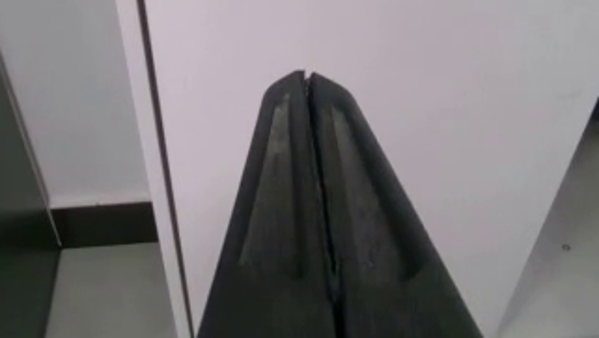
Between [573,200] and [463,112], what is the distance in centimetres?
38.1

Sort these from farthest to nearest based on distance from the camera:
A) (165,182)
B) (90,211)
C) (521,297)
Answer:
(90,211) → (521,297) → (165,182)

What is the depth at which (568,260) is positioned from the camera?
610mm

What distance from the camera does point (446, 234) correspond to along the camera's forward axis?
411 millimetres

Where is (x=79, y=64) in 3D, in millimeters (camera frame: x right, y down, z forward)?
(-223, -106, 595)

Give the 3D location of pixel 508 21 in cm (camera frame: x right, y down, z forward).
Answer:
(10.3, -7.3, 30.1)

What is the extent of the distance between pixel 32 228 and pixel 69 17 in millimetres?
247

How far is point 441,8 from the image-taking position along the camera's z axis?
0.290 metres

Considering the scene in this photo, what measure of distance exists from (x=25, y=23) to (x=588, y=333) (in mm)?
591

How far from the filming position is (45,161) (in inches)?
26.58

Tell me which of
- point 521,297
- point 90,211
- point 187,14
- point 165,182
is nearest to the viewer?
point 187,14

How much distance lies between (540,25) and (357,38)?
0.302 feet

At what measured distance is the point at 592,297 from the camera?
1.923 feet

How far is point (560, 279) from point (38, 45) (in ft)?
1.807

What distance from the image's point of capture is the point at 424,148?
35.4 centimetres

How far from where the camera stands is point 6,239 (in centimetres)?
58.4

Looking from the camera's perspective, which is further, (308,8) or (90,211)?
(90,211)

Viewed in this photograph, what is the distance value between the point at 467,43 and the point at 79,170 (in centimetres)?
51.9

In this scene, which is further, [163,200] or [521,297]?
[521,297]

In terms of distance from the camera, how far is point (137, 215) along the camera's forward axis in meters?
0.749

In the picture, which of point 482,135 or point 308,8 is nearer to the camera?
point 308,8

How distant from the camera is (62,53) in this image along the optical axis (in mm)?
583

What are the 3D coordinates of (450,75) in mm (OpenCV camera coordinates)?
(79, -49, 319)
